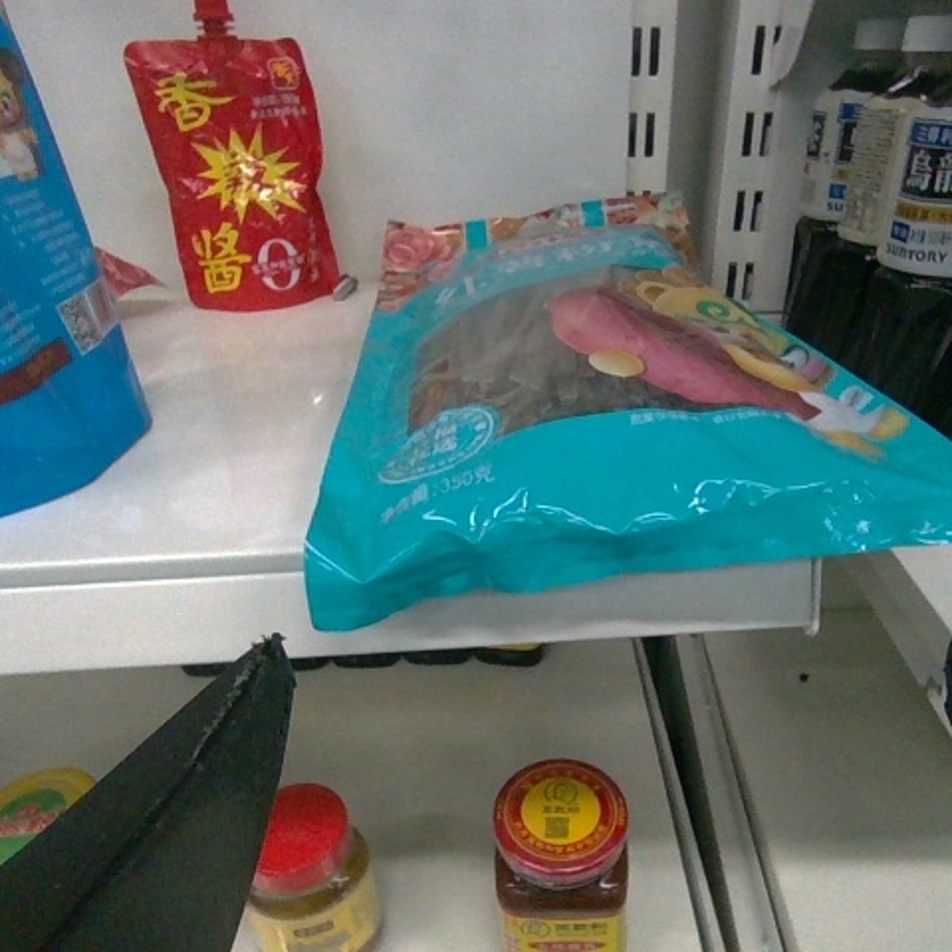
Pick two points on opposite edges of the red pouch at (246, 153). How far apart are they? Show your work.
Actual size ≈ 9.6 cm
Endpoints: (161, 177), (319, 133)
Apparent size = √((319 − 161)² + (177 − 133)²) = 164 px
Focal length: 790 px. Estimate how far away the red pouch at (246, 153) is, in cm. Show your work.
Distance from the camera = focal length × actual size ÷ apparent size = 790 × 9.6 ÷ 164 = 46.2 cm
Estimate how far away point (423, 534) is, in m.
0.227
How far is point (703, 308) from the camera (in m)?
0.348
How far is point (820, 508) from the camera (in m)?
0.229
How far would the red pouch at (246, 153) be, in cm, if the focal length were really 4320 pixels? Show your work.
Distance from the camera = focal length × actual size ÷ apparent size = 4320 × 9.6 ÷ 164 = 252.9 cm
